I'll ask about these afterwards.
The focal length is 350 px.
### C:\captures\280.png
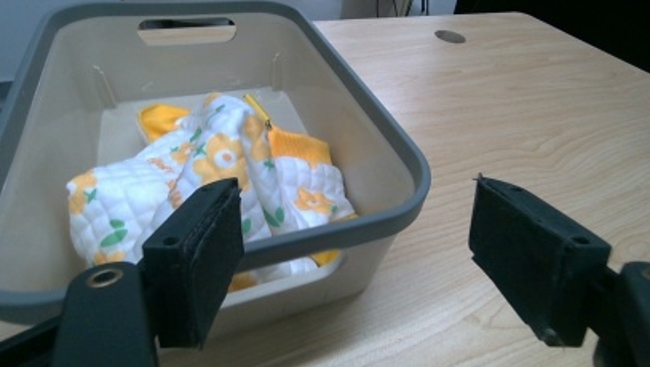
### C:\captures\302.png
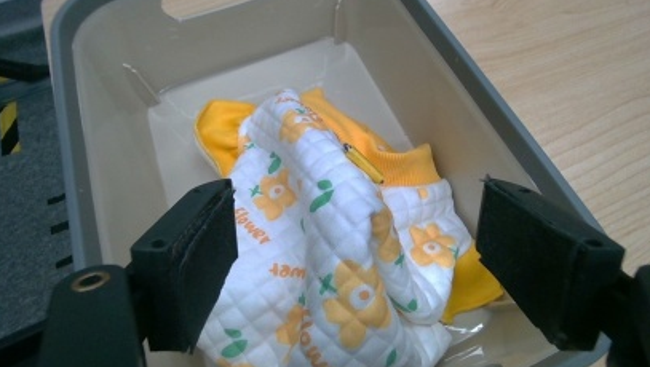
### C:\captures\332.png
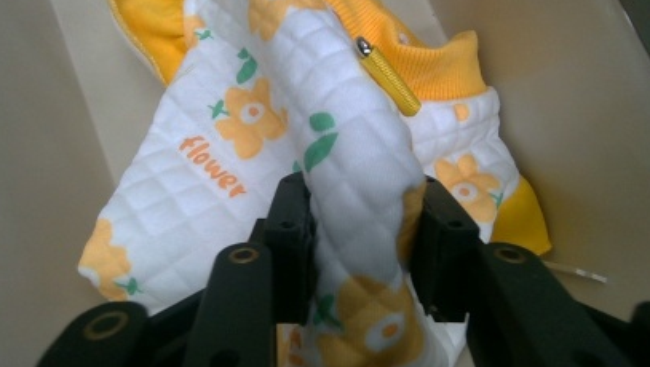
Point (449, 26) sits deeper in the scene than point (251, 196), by 2 inches.
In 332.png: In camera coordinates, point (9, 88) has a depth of 5 inches.
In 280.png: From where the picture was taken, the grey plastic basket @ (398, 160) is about 7 inches away.
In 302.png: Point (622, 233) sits 9 inches from the camera.
